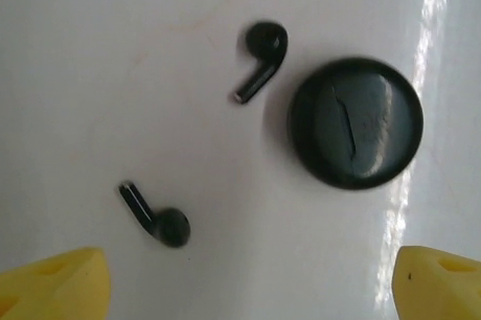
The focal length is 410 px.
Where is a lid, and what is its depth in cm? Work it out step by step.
Position in the image: (354, 113)
Endpoints: (297, 153), (415, 94)
Size in pixels = √((415 - 297)² + (153 - 94)²) = 132 px
Actual size ≈ 4.7 cm
Depth = focal length × actual size / size in pixels = 410 × 4.7 / 132 = 14.6 cm
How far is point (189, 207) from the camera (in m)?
0.160
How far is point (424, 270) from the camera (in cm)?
7.6
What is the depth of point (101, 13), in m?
0.156
